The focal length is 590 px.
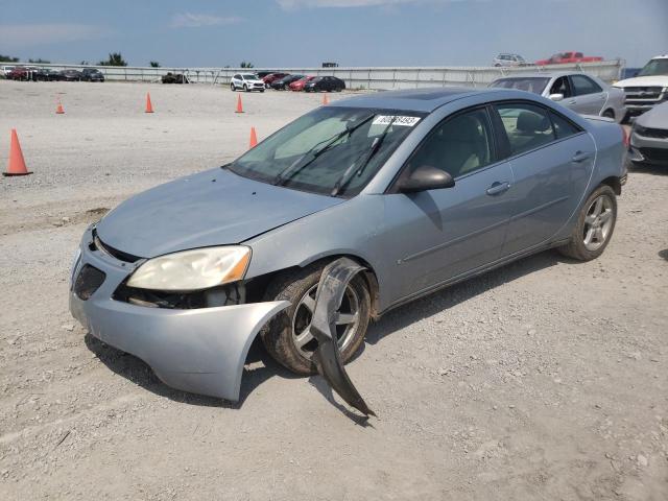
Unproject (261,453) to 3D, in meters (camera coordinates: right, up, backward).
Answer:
(-0.34, -0.97, -2.80)

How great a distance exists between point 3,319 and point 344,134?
2699 millimetres

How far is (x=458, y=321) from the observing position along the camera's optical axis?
13.8ft

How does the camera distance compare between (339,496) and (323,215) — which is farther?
(323,215)

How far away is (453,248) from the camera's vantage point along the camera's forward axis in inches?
157

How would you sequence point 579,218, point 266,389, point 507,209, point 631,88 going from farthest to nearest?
point 631,88, point 579,218, point 507,209, point 266,389

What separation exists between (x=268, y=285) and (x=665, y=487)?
6.89 feet

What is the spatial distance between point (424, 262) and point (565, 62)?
136 feet

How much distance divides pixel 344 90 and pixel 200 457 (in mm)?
47089

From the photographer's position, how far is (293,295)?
3207 millimetres

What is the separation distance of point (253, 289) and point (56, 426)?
46.8 inches

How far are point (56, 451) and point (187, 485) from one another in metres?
0.70

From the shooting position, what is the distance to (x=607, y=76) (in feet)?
101

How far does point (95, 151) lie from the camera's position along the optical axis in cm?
1184

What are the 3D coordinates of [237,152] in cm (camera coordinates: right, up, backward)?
(-201, 203, -1227)

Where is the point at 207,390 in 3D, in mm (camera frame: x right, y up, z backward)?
(-654, -724, -3041)

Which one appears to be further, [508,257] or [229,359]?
[508,257]

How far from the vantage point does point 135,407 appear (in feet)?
10.3

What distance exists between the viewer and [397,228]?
362cm

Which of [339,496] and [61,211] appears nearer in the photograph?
[339,496]

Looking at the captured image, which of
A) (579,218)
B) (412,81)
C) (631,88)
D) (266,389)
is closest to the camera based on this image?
(266,389)

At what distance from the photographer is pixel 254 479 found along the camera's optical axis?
2625 mm

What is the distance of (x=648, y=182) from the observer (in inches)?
352
